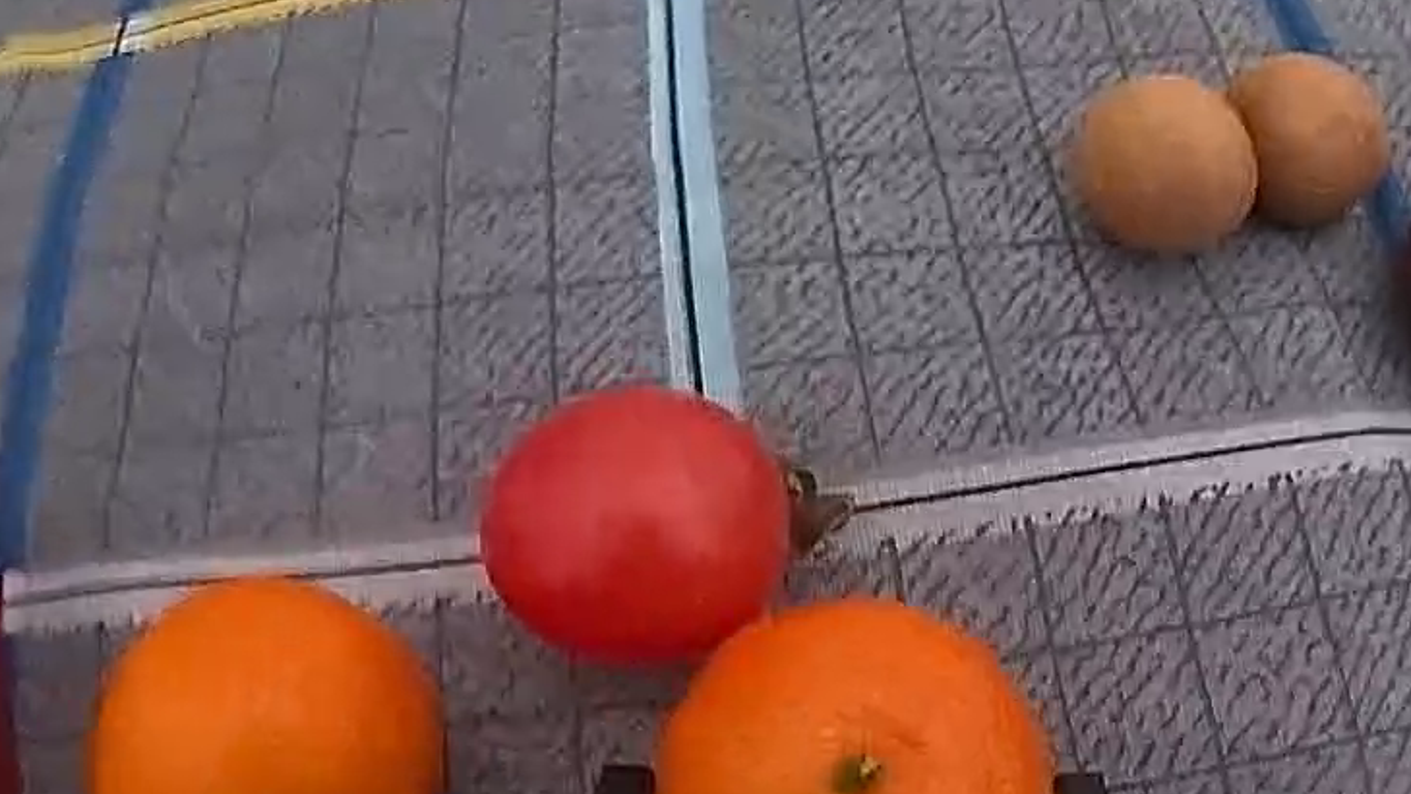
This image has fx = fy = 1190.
gripper aperture needed for the red fruit @ (x=631, y=531)?
32 mm

What's the camera depth reading for the tangerine @ (x=858, y=775)?
103 mm

Looking at this photo, what's the depth of the red fruit @ (x=631, y=531)?
115 mm

